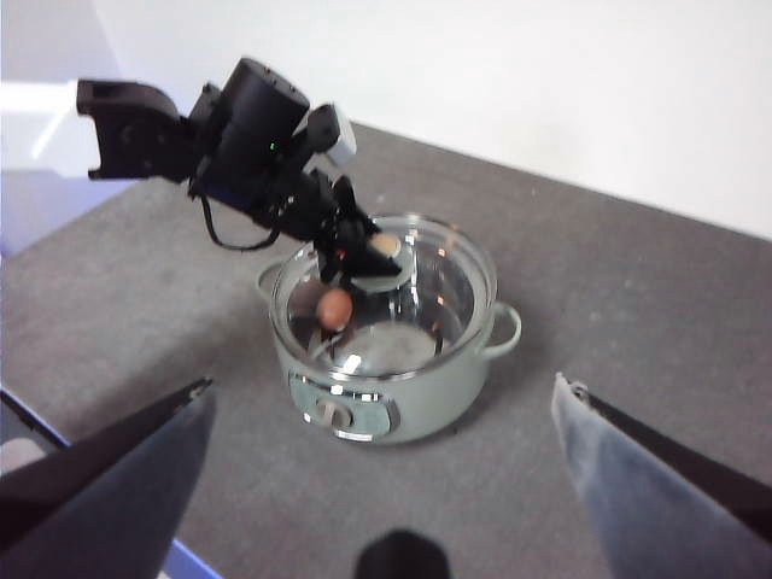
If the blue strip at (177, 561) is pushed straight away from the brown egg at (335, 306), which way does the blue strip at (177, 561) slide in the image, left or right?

left

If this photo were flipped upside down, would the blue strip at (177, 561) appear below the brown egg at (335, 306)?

no

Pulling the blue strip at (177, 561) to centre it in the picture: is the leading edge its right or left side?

right

